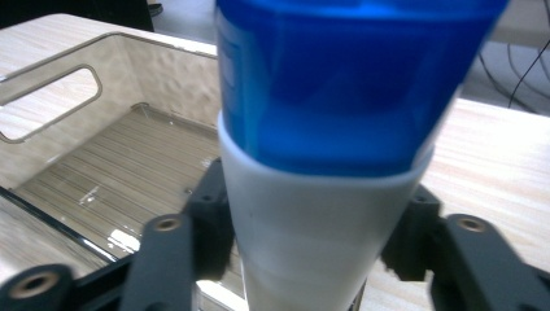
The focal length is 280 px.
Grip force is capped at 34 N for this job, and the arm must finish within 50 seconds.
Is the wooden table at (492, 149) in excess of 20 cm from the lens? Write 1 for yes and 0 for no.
1
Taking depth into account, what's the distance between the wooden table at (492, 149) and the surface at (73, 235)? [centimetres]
~31.9 cm
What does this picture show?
A black gripper holds a blue and white container up close, with a clear plastic tray on a light wood-grain table behind it.
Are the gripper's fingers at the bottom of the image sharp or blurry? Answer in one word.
Blurry
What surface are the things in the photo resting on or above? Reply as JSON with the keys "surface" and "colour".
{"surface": "wood-grain tabletop", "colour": "light beige"}
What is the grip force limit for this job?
The grip force limit is 34 N.
